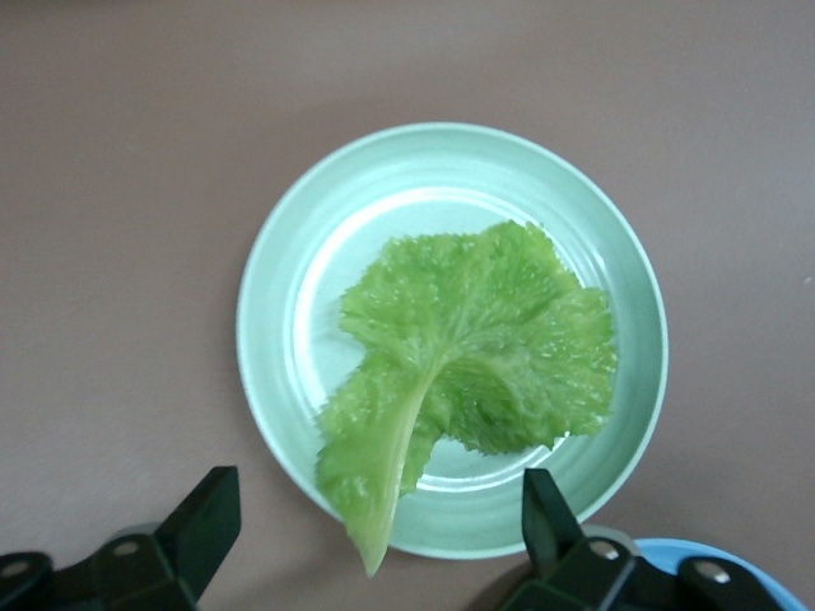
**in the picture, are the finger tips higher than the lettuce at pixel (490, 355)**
no

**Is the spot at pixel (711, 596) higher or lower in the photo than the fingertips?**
lower

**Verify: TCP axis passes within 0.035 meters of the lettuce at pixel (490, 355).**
no

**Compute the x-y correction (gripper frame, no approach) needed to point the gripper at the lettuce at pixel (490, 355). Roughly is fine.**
0.05 meters right, 0.04 meters up

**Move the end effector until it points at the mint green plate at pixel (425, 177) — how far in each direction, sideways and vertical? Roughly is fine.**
0.02 meters right, 0.12 meters up

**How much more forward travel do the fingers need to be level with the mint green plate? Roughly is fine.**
roughly 0.10 meters

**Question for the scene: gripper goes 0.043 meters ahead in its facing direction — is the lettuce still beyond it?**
yes

